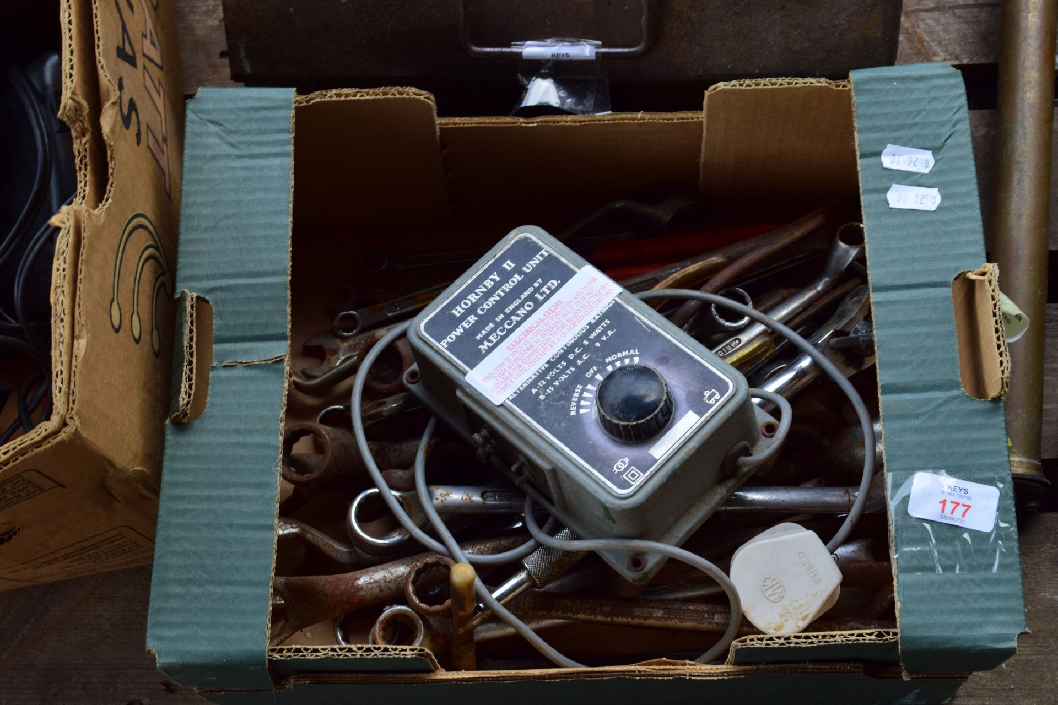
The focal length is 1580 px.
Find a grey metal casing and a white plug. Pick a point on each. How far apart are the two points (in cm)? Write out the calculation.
Grey metal casing: pixel (562, 470), depth ≈ 68.9 cm
White plug: pixel (785, 578), depth ≈ 70.0 cm
Difference across the image ≈ 11.1 cm
Depth difference = 70.0 − 68.9 = 1.1 cm
Straight-line distance = √(difference across the image² + depth difference²) = √(11.1² + 1.1²) = 11.2 cm
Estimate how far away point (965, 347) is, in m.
0.695
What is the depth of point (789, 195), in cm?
83.7
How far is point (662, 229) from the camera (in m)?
0.847
